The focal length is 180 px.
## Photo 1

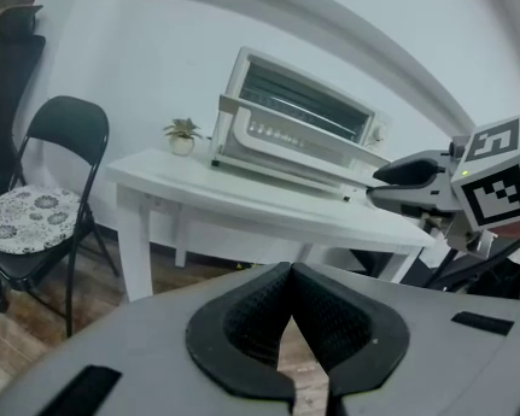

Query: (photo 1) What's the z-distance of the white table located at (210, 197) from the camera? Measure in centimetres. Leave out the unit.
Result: 28.7
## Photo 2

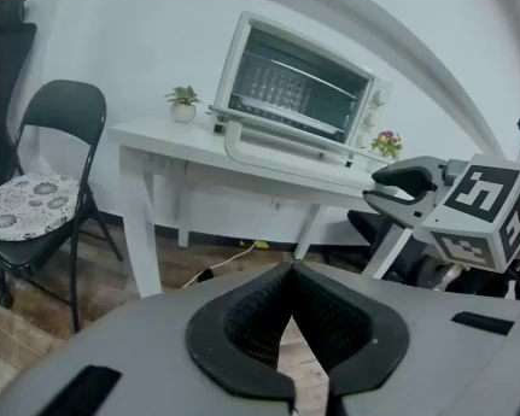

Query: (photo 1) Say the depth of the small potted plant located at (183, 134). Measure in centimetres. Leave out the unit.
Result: 38.5
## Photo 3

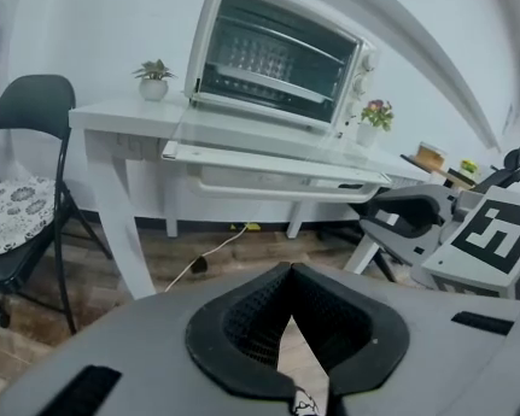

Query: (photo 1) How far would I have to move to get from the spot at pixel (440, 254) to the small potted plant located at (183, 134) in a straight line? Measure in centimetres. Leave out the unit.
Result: 266.9
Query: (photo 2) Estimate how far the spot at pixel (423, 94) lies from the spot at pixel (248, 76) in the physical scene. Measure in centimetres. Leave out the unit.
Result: 124.2
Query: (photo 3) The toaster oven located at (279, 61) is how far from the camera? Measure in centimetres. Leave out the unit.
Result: 31.6
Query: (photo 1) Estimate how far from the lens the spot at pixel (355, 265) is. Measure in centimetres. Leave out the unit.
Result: 130.2
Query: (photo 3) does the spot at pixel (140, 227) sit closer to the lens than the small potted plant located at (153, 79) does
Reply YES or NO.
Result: NO.
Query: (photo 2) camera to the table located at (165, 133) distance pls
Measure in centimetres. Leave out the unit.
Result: 28.5
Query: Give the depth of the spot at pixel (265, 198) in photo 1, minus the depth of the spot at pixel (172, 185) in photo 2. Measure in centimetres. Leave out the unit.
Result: -55.1
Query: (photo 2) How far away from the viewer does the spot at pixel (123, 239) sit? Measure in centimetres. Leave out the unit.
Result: 95.2
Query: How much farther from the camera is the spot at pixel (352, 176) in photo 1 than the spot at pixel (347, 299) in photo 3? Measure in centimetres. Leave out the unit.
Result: 14.1
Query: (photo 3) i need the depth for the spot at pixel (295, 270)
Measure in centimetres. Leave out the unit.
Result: 10.2
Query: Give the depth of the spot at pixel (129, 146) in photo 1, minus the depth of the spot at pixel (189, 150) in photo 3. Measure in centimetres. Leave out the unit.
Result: 59.6
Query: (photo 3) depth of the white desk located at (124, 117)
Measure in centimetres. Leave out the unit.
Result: 19.4
